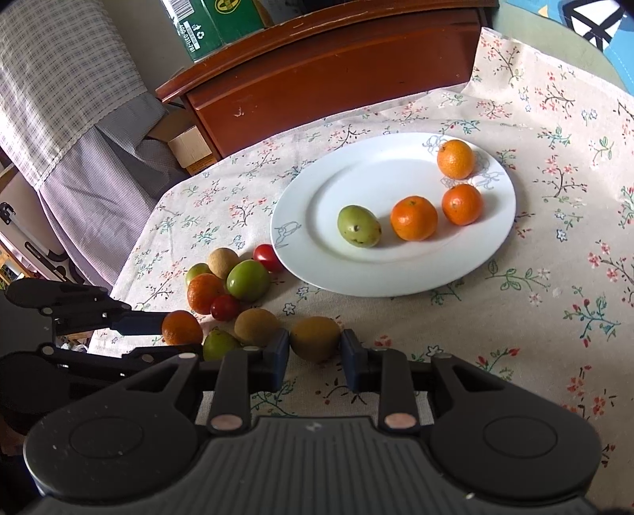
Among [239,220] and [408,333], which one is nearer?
[408,333]

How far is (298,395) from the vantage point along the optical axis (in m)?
0.16

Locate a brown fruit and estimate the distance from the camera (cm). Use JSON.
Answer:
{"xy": [315, 337], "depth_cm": 13.7}

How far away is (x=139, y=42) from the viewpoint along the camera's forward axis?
1.761ft

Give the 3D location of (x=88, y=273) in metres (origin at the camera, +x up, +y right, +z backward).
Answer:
(-0.019, -0.582, -0.601)

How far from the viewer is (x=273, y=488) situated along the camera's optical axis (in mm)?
39

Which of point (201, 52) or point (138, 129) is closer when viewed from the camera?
point (201, 52)

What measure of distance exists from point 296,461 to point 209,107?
43.6 centimetres

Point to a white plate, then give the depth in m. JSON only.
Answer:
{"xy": [356, 178], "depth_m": 0.271}

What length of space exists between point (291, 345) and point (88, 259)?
63.9 centimetres

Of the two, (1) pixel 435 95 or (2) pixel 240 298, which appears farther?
(1) pixel 435 95

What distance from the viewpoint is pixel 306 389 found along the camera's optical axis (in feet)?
0.52

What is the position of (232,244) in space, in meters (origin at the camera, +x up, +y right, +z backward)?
(0.022, -0.080, -0.285)

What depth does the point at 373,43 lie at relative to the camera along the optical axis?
291 mm

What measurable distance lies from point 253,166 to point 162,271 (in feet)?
0.61

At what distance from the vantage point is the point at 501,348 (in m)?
0.13

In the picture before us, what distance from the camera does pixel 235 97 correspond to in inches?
13.83

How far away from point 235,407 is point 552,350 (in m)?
0.15

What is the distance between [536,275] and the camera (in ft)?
0.48
